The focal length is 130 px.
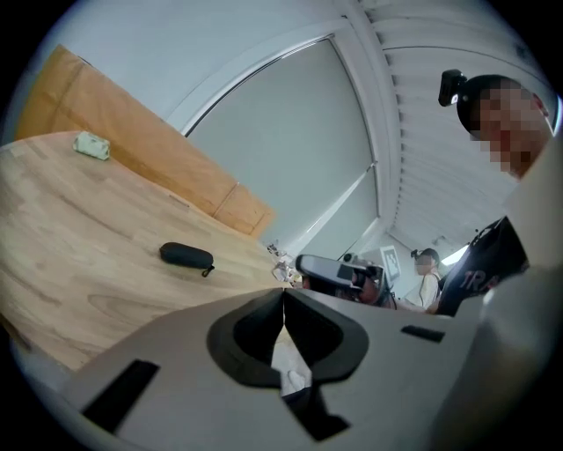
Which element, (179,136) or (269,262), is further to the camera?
(269,262)

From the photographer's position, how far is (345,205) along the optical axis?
6.133 ft

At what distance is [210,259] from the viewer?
1.260 ft

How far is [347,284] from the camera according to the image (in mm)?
158

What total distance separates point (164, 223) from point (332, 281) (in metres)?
0.543

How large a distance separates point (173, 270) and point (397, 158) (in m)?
2.573

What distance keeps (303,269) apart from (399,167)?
2.522 m

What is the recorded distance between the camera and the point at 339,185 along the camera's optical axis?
5.126ft

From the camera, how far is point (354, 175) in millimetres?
1616

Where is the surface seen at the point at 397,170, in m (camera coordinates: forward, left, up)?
(1.646, -1.861, 0.848)

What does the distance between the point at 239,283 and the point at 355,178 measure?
189.6 centimetres

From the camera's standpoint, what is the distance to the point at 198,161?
1.923 ft

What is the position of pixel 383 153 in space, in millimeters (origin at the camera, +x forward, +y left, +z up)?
(1481, -1442, 987)

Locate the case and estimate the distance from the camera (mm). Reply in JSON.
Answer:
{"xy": [186, 255], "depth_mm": 316}

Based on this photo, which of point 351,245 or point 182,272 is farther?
point 351,245

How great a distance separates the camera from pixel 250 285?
0.492 metres

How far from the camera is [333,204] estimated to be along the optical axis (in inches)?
67.10

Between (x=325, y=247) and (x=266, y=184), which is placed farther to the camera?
(x=325, y=247)
